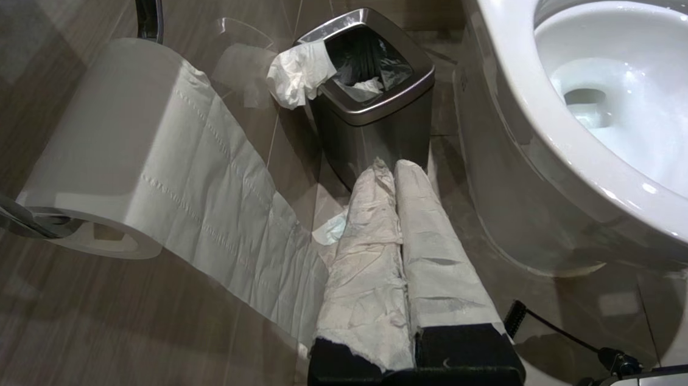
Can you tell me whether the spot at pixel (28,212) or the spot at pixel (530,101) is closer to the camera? The spot at pixel (28,212).
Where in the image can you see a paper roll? (116,155)
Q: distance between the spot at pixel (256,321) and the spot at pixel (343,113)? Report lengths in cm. 32.5 centimeters.
